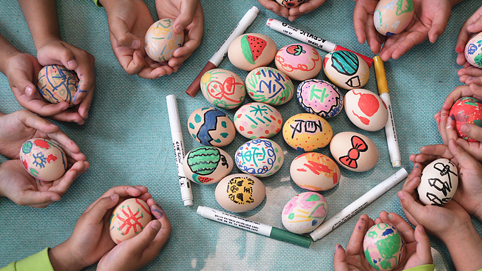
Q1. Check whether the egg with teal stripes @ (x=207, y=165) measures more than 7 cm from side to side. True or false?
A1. False

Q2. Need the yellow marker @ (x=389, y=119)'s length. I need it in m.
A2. 0.133 m

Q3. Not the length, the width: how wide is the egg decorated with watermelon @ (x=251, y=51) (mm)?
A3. 42 mm

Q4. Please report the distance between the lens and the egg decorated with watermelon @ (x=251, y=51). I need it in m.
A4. 0.567 m

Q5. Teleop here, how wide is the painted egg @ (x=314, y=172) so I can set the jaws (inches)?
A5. 1.6 in

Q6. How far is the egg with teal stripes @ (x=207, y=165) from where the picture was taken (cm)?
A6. 53.0 cm

